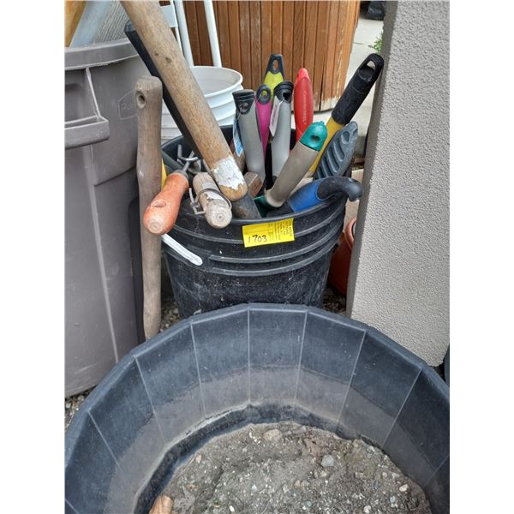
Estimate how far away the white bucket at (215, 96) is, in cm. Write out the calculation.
Opposite edges: (162, 105), (235, 105)
Real size parallel to the image plane ≈ 18.3 cm
Size in pixels = 235 − 162 = 73 px
Focal length ≈ 480 px
Depth = focal length × real size ÷ size in pixels = 480 × 18.3 ÷ 73 = 120.3 cm
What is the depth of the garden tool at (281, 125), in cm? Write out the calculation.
Opposite edges: (281, 82), (278, 175)
Real size parallel to the image plane ≈ 18.7 cm
Size in pixels = √((281 − 278)² + (175 − 82)²) = 93 px
Depth = focal length × real size ÷ size in pixels = 480 × 18.7 ÷ 93 = 96.5 cm
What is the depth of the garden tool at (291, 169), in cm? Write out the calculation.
Opposite edges: (325, 124), (261, 215)
Real size parallel to the image plane ≈ 19.4 cm
Size in pixels = √((325 − 261)² + (215 − 124)²) = 111 px
Depth = focal length × real size ÷ size in pixels = 480 × 19.4 ÷ 111 = 83.9 cm
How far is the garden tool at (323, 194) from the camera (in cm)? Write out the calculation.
Opposite edges: (273, 209), (362, 191)
Real size parallel to the image plane ≈ 16.3 cm
Size in pixels = √((362 − 273)² + (209 − 191)²) = 91 px
Depth = focal length × real size ÷ size in pixels = 480 × 16.3 ÷ 91 = 86.0 cm
